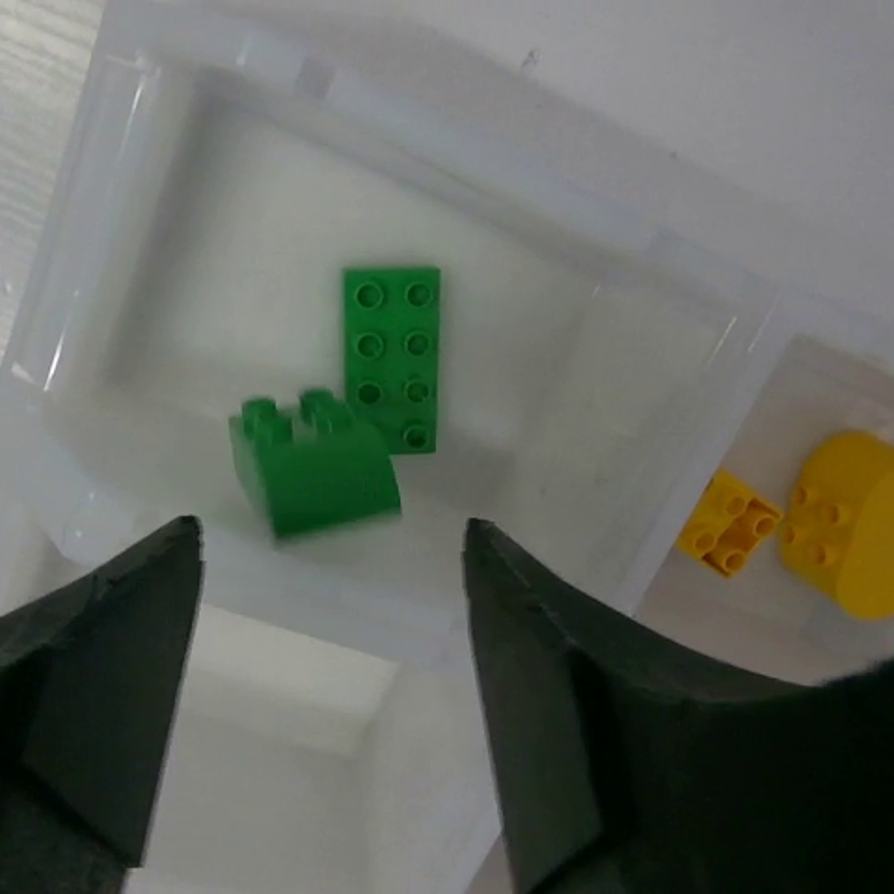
If someone meant to list the yellow brick at pixel (729, 522) and the small green brick at pixel (313, 466) from left to right but mistakenly went right to left, which would they name first, the yellow brick at pixel (729, 522) or the small green brick at pixel (313, 466)?
The yellow brick
If you average the pixel positions of the yellow brick at pixel (729, 522) and the small green brick at pixel (313, 466), is the result to the right or left of the small green brick at pixel (313, 466)?
Right
